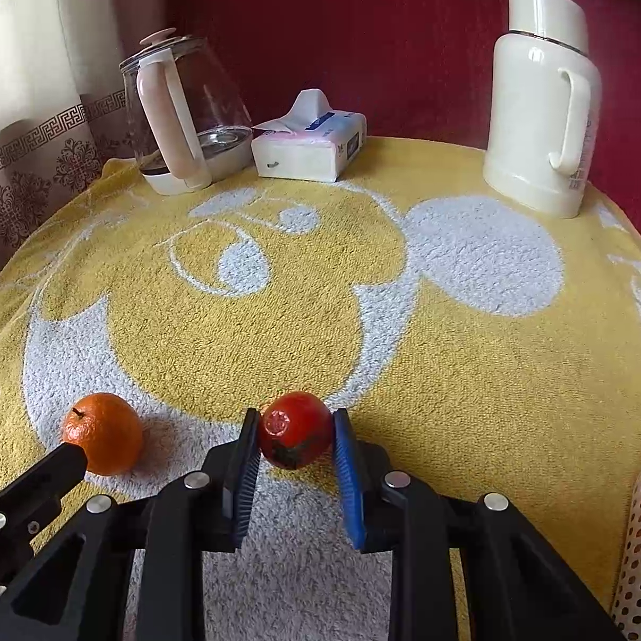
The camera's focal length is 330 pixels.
Question: If a sonar at the camera pinged, whose echo would come back first, the orange at (101, 421) or the tissue pack?
1: the orange
2: the tissue pack
Answer: 1

Question: If the arm on the image's right takes whichever of the two is further right, which does it take, the orange at (101, 421) or the red fruit at (296, 429)?
1: the orange
2: the red fruit
Answer: 2

Question: For the orange at (101, 421) to have a larger x coordinate than the tissue pack, which way must the x-axis increase across the image: right or left?
1: left
2: right
Answer: 1

Question: If the picture loses rows of pixels from its bottom, does the orange at (101, 421) outlast the tissue pack?
1: yes
2: no
Answer: 2

Question: Stretching a string straight from the camera to each, which of the red fruit at (296, 429) or the tissue pack needs less string?
1: the red fruit
2: the tissue pack
Answer: 1

